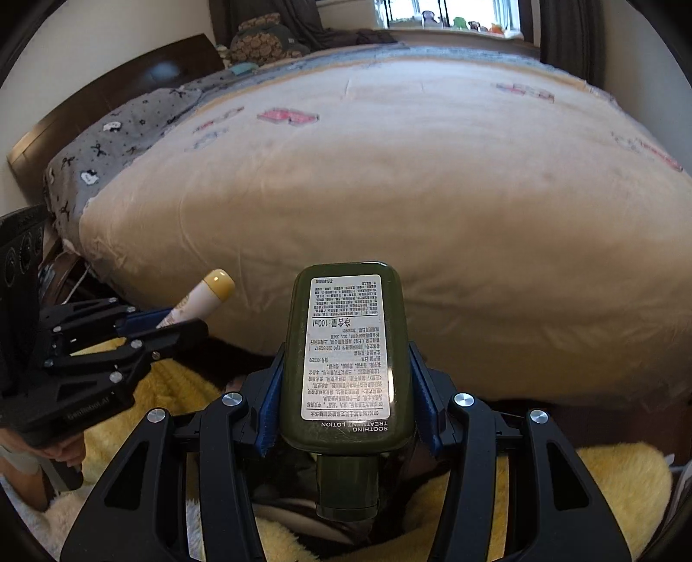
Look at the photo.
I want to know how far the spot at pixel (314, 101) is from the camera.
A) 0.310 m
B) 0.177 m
A)
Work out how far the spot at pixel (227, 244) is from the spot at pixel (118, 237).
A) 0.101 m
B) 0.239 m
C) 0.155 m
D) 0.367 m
B)
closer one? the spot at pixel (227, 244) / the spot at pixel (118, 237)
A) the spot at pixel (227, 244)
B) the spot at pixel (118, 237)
A)
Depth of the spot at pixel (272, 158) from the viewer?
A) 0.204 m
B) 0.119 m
A)
